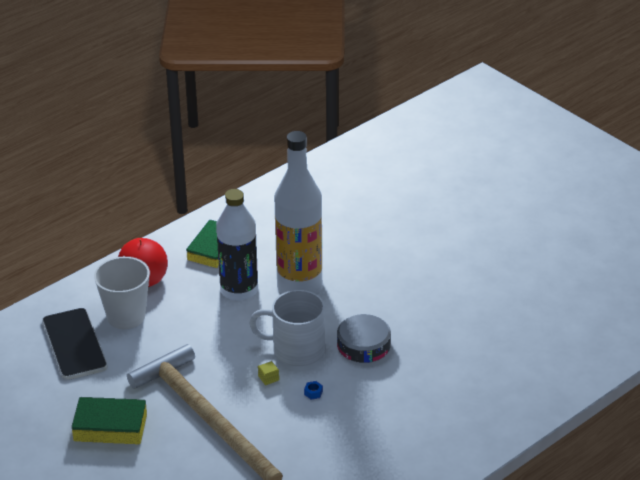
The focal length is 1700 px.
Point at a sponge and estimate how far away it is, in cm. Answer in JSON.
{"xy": [109, 420], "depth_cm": 253.3}
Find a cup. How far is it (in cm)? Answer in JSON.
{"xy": [123, 290], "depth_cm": 276.9}
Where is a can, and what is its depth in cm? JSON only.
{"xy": [363, 338], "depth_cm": 266.4}
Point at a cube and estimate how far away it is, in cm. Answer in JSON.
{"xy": [268, 373], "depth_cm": 262.0}
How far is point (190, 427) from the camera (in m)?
2.564
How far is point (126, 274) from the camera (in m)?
2.754
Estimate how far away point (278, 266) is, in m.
2.773
